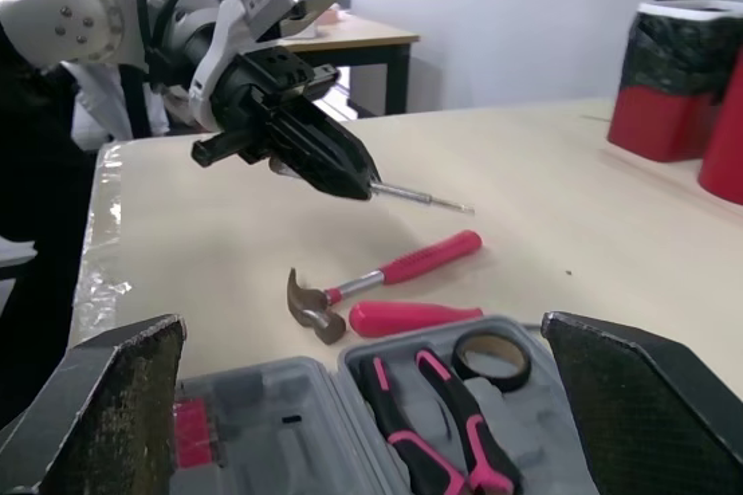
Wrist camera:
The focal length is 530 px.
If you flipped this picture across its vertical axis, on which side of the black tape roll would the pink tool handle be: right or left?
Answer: Right
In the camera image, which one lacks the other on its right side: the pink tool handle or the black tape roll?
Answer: The black tape roll
